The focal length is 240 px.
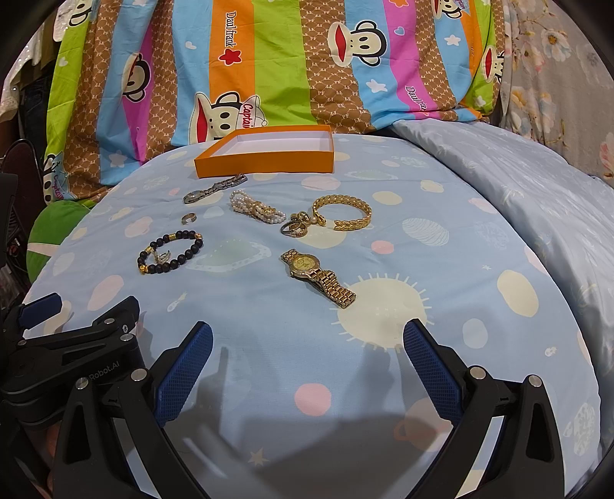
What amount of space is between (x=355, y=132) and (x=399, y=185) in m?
0.34

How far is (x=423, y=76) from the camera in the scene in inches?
21.95

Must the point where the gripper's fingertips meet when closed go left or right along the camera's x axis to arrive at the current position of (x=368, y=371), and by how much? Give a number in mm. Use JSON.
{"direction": "right", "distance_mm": 33}

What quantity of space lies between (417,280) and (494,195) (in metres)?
0.22

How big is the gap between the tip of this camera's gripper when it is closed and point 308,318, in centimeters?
1.9

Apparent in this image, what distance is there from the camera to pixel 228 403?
0.11 metres

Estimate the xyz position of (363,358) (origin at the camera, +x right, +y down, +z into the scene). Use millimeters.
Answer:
(32, 58, 127)

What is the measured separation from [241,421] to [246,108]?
668 millimetres

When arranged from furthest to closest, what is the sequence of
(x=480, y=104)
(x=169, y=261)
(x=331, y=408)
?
(x=480, y=104) > (x=169, y=261) > (x=331, y=408)

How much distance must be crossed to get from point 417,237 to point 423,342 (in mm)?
140

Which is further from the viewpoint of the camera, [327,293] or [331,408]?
[327,293]

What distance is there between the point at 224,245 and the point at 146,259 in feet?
0.28

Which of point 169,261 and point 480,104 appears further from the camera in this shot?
point 480,104

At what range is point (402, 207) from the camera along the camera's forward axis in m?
0.24

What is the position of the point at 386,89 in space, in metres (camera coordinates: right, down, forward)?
(0.230, -0.499, 0.547)

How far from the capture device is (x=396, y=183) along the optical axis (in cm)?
29.1

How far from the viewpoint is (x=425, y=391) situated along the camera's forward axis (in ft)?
0.35

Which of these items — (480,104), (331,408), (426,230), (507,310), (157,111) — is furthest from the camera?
(480,104)

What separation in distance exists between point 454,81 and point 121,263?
1018mm

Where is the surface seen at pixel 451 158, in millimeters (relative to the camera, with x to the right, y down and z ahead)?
(250, -174, 336)

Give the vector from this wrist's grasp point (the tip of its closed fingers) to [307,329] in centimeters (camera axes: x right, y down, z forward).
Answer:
(-0.2, 0.8, 1.3)

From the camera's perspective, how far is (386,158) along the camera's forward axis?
368 millimetres

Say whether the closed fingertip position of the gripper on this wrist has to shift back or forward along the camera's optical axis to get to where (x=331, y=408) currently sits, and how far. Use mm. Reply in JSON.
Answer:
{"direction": "back", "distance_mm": 23}

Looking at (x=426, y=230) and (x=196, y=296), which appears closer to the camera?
(x=196, y=296)

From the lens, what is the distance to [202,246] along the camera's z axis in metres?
0.20

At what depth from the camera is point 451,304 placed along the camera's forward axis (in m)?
0.15

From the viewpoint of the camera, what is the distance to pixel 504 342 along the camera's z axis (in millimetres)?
120
